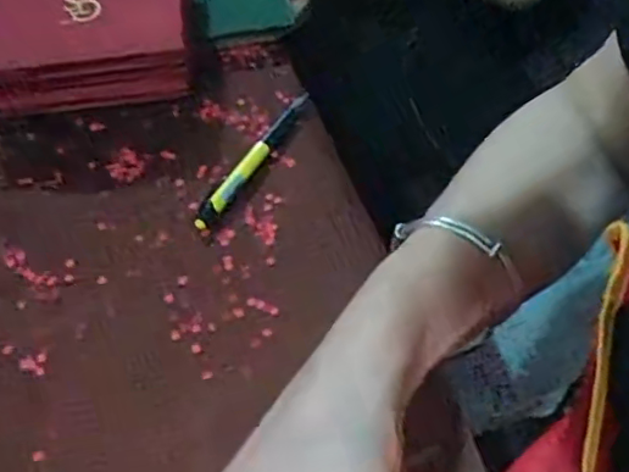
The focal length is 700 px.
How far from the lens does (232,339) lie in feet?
1.245

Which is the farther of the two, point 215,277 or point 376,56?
point 376,56

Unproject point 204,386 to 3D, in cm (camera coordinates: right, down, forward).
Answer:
(-5.8, 7.9, 36.7)

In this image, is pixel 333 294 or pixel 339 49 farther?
pixel 339 49

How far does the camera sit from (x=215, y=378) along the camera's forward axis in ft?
1.204

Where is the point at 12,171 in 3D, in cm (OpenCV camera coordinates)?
(-19.8, -4.2, 45.7)

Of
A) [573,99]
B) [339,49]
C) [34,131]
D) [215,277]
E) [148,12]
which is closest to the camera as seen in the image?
[573,99]

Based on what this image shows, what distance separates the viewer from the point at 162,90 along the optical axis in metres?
0.489

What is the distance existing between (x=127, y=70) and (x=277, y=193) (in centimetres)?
14.0

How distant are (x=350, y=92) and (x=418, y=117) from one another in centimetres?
6.4

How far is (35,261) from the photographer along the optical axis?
41.6cm

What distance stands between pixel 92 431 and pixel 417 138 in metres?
0.363

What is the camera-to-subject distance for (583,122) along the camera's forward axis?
0.310 metres

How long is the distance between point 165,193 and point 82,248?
0.206ft

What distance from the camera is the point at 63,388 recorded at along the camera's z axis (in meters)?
0.367

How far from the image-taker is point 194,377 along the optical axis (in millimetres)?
370

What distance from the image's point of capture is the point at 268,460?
8.69 inches

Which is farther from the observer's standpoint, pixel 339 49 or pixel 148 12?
pixel 148 12

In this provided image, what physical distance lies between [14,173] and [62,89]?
0.069 meters

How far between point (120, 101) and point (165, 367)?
21.2cm

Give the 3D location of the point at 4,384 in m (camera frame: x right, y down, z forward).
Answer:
(-0.165, 0.079, 0.371)

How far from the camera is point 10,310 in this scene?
399 millimetres

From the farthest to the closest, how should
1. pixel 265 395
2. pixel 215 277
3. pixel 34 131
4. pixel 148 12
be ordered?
pixel 148 12 > pixel 34 131 > pixel 215 277 > pixel 265 395
